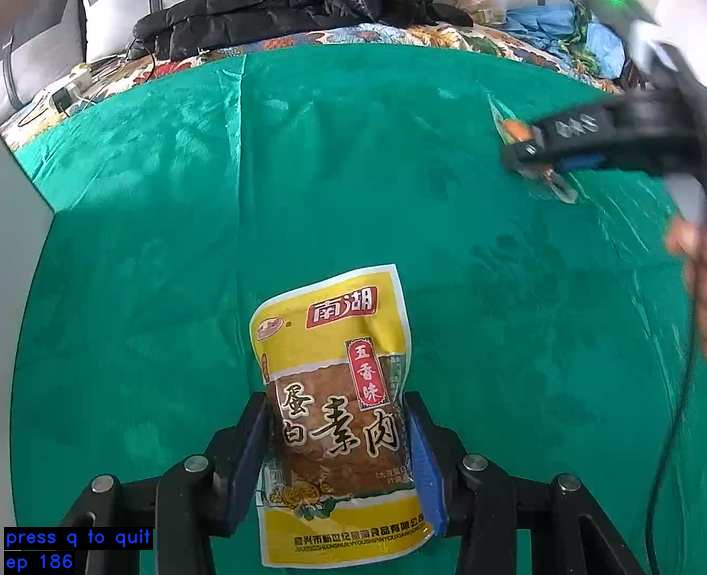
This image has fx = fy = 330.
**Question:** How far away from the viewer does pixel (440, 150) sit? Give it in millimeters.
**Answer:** 208 millimeters

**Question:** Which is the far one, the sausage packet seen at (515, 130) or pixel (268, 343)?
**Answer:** the sausage packet seen at (515, 130)

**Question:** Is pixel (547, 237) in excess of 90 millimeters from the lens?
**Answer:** yes

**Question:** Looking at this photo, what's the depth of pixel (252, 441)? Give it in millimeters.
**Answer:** 86 millimeters

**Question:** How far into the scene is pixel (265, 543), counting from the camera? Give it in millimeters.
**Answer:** 89 millimeters

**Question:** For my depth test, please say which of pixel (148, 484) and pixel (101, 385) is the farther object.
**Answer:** pixel (101, 385)

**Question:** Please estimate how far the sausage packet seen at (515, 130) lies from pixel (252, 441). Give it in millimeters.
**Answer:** 251 millimeters

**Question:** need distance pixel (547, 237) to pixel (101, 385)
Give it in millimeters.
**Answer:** 257 millimeters

